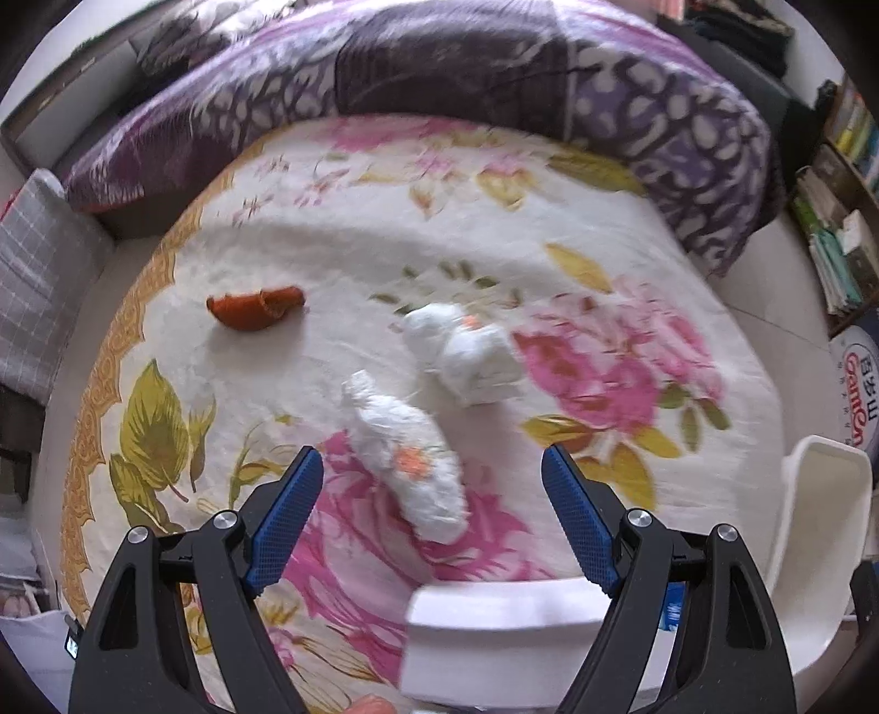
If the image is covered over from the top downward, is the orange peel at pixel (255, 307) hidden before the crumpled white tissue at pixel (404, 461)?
yes

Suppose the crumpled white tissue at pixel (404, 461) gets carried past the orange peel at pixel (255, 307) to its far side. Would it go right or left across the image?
left

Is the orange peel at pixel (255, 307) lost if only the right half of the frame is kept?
yes

